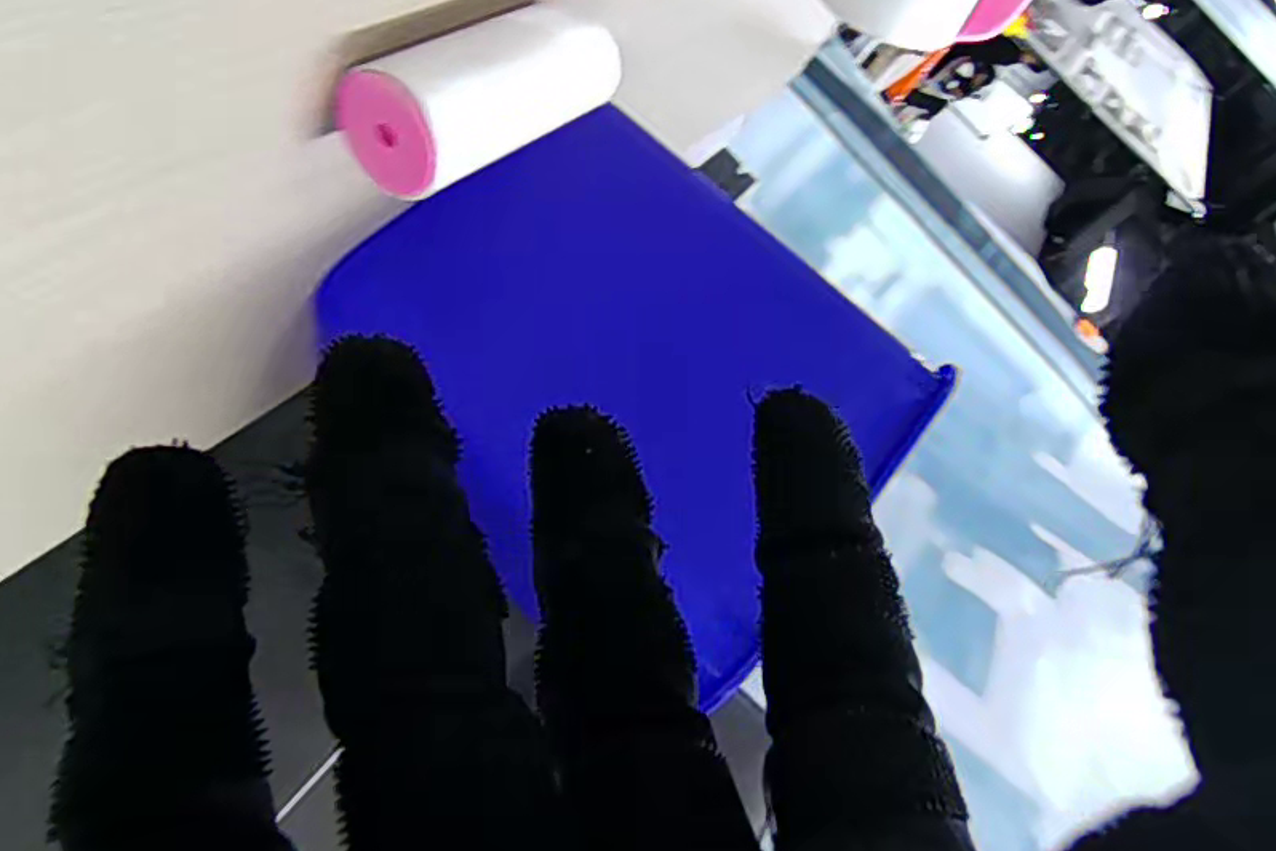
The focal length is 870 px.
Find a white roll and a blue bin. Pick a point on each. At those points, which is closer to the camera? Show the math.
White roll: pixel (443, 106), depth ≈ 27.3 cm
Blue bin: pixel (579, 282), depth ≈ 40.8 cm
Compare the depths: 27.3 < 40.8
Closer: white roll
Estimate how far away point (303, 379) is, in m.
0.449
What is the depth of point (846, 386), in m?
0.427
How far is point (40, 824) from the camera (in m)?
0.371
